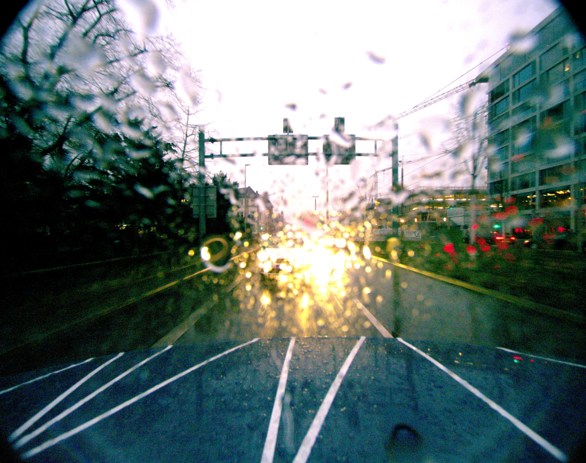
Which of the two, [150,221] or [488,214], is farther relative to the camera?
[488,214]

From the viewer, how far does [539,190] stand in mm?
33430

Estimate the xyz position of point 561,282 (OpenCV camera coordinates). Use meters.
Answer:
(7.62, 1.40, 5.86)

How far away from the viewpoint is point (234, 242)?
19.1m

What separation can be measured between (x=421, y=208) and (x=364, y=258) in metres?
73.8

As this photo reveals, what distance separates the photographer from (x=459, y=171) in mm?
7477

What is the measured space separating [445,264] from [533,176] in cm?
4299

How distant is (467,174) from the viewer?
7116mm

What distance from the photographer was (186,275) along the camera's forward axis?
873cm

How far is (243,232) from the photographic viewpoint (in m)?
24.7

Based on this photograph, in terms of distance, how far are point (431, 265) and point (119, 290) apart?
1125 centimetres

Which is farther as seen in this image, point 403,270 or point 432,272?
point 403,270

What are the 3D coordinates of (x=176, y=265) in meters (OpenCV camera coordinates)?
(-4.67, 1.27, 8.12)

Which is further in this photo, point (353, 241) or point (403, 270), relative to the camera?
point (353, 241)

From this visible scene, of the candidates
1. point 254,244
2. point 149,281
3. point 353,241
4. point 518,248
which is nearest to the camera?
point 149,281

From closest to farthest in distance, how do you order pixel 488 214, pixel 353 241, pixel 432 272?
pixel 432 272 → pixel 353 241 → pixel 488 214

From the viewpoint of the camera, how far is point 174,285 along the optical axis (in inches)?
255

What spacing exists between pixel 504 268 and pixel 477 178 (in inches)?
160

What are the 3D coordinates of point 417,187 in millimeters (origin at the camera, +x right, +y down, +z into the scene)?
(44171, -16502, 73867)

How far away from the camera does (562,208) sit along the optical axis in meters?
30.5

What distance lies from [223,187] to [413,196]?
7799 centimetres

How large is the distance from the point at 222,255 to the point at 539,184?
163 ft

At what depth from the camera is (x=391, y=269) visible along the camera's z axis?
8.62m
